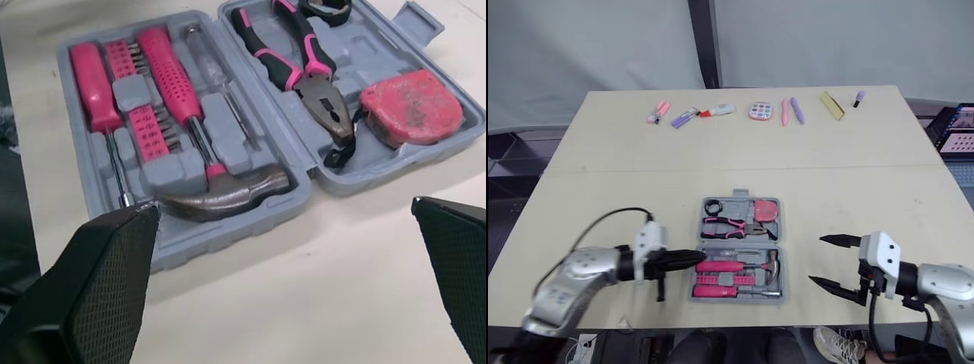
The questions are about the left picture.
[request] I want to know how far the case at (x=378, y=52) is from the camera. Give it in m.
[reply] 0.284 meters
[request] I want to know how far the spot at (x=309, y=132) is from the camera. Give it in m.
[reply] 0.239 meters
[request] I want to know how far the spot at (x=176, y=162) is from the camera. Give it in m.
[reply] 0.226 meters
